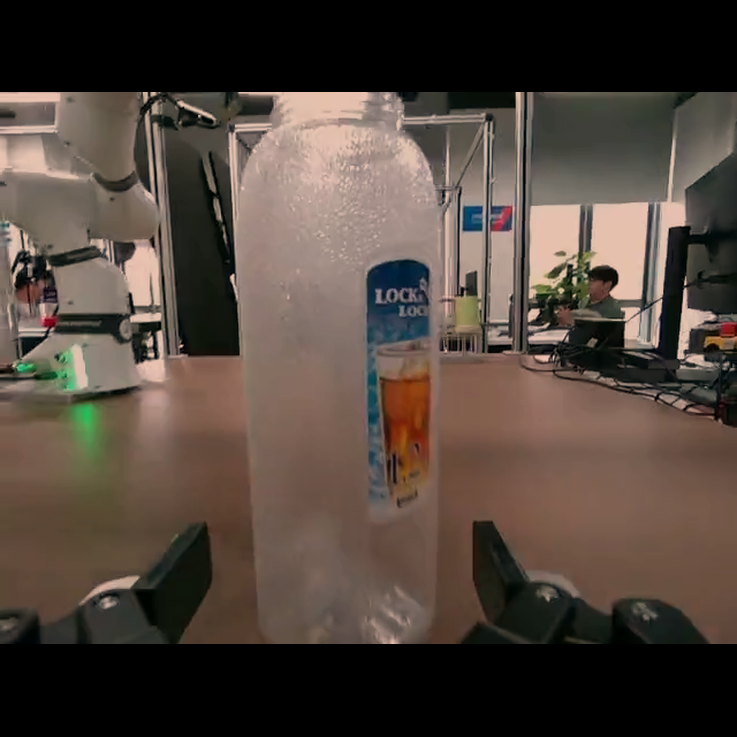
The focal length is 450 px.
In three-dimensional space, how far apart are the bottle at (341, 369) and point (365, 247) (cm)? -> 4.6
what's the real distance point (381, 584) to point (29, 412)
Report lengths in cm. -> 73.2
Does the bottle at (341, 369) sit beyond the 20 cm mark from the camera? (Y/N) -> N
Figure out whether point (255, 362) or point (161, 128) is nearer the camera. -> point (255, 362)
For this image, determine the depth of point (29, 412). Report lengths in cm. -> 68.5
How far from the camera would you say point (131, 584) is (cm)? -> 10.9
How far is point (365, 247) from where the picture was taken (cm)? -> 16.4
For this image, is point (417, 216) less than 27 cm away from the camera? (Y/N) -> Y
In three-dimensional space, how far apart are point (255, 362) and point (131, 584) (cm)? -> 9.2
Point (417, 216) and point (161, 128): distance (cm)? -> 150.9
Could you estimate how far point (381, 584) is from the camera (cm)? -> 18.4
